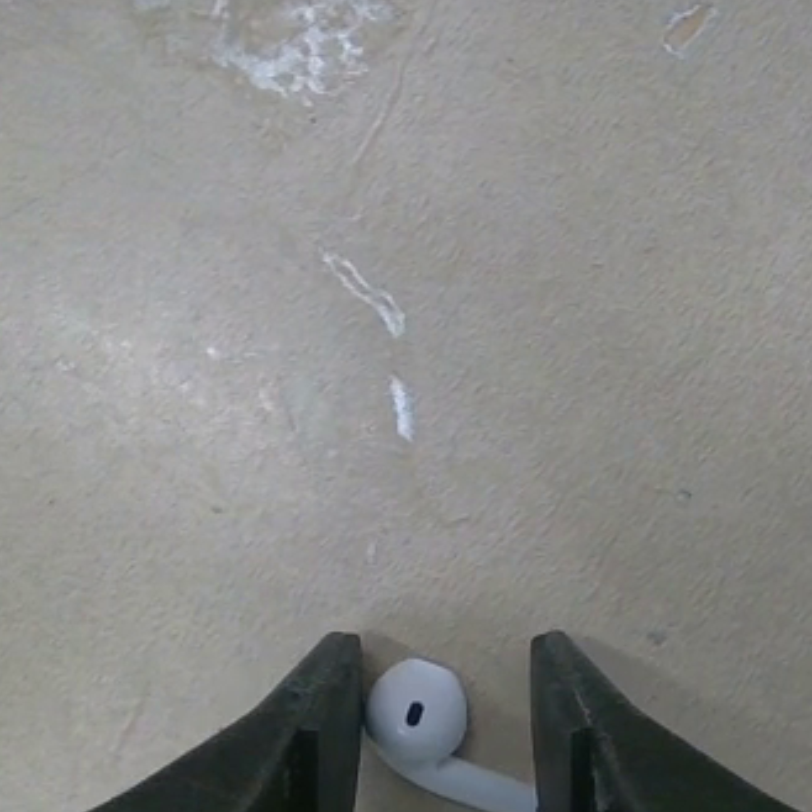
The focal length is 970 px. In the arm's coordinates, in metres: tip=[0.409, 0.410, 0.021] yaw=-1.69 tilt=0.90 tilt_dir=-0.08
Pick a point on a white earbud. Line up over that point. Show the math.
White earbud: pixel (418, 712)
Going straight down, the gripper lands at: (447, 651)
Offset right in the image ≈ -0.005 m
Offset up in the image ≈ -0.009 m
Image right, in the arm's axes = (cos(yaw), sin(yaw)) = (cos(-1.69), sin(-1.69)) = (-0.119, -0.993)
Image up, in the arm's axes = (-sin(yaw), cos(yaw)) = (0.993, -0.119)
Move = offset right · image right + offset up · image up = -0.005 · (-0.119, -0.993) + (-0.009) · (0.993, -0.119) = (-0.008, 0.006) m
Target = tip + move = (0.409, 0.410) + (-0.008, 0.006) = (0.401, 0.416) m
Distance to move = √((-0.008)² + 0.006²) = 0.010 m
Lined up before moving (within 0.02 m)? 0.010 < 0.02, so yes
